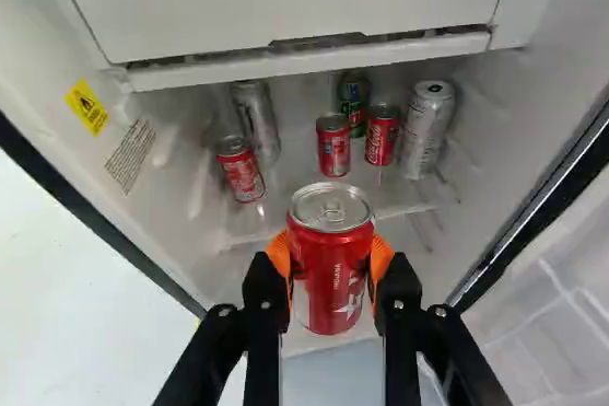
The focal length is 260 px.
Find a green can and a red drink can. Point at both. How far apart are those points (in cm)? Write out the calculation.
Green can: pixel (353, 85), depth ≈ 44.9 cm
Red drink can: pixel (331, 126), depth ≈ 42.5 cm
Difference across the image ≈ 8.5 cm
Depth difference = 44.9 − 42.5 = 2.4 cm
Distance = √(difference across the image² + depth difference²) = √(8.5² + 2.4²) = 8.8 cm
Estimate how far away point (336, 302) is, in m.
0.186
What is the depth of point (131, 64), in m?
0.218
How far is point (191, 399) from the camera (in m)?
0.089
